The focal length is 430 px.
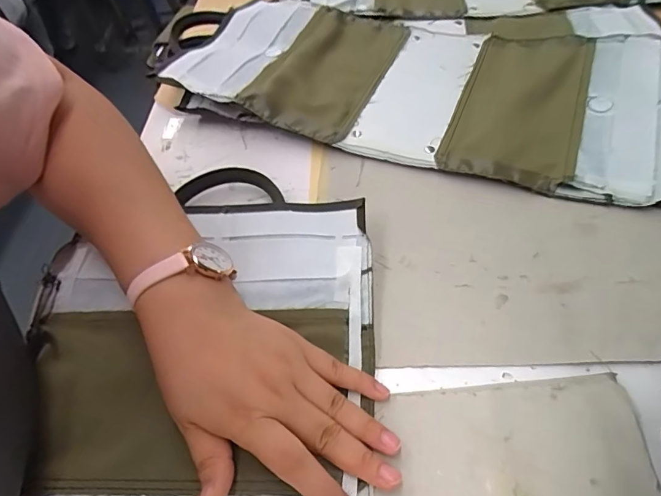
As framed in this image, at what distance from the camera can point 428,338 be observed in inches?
11.30

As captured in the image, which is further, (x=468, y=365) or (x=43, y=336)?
(x=43, y=336)

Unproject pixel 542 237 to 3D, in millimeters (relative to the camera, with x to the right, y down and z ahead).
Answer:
(168, -8, 324)

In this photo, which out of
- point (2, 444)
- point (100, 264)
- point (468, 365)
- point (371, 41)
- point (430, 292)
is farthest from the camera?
point (371, 41)

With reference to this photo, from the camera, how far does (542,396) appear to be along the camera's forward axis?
0.247m

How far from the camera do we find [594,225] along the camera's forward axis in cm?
33.2

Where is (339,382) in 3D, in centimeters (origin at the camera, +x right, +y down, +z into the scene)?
(0.7, 8.5, 26.2)

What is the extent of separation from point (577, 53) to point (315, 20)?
31.2cm

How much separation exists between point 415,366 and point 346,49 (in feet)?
1.333

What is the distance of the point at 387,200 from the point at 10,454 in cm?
29.4

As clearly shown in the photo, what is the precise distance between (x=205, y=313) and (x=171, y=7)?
2776 millimetres

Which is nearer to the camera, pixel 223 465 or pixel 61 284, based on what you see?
pixel 223 465

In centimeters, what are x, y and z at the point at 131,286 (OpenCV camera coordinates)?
(-11.8, 2.5, 27.0)

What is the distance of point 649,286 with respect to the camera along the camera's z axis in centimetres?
28.8

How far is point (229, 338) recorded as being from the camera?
250 millimetres

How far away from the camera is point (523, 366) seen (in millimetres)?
263

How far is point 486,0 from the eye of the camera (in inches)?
27.52

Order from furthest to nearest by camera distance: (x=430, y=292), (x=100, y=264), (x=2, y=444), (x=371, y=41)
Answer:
(x=371, y=41) > (x=100, y=264) > (x=430, y=292) > (x=2, y=444)

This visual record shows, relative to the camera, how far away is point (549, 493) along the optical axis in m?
0.212

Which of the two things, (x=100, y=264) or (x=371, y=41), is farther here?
(x=371, y=41)

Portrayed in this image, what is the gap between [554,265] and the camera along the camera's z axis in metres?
0.310

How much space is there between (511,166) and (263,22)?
37.4 centimetres

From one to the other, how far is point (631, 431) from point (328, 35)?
51.8cm
